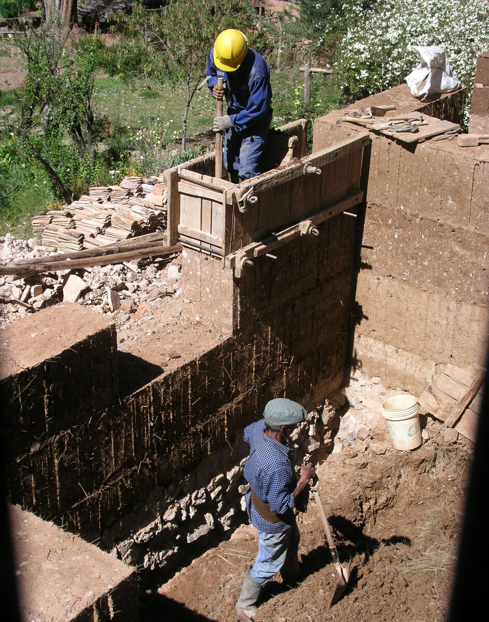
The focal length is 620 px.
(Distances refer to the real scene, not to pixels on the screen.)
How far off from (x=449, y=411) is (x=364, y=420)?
1235mm

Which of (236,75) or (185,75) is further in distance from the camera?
(185,75)

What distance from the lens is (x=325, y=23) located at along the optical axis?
1814 centimetres

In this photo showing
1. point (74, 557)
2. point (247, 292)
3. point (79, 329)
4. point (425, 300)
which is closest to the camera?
point (74, 557)

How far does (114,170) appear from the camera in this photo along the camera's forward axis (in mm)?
12195

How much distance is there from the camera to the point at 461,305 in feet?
21.0

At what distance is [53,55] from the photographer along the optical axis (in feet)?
38.6

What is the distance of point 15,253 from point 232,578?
4679 millimetres

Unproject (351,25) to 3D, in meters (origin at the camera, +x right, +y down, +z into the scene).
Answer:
(2.86, -7.61, 16.41)

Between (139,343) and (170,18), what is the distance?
9.58m

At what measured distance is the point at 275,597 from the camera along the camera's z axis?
5586 millimetres

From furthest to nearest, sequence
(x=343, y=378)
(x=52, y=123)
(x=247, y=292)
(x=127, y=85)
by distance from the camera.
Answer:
(x=127, y=85) > (x=52, y=123) > (x=343, y=378) > (x=247, y=292)

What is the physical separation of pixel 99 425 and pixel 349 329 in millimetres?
3761

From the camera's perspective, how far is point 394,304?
22.8ft

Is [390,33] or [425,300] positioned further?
[390,33]

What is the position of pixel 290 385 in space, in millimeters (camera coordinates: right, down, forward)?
(508, 824, 6770)

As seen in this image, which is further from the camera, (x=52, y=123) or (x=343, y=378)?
(x=52, y=123)

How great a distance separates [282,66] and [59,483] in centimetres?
1701

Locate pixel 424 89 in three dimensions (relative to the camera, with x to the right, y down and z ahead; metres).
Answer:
(2.28, -2.80, 7.80)

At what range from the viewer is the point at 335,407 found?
770cm

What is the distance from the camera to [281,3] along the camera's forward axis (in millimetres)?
23266

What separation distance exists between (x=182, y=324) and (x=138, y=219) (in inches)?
98.3

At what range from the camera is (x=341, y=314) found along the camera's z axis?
7270 mm
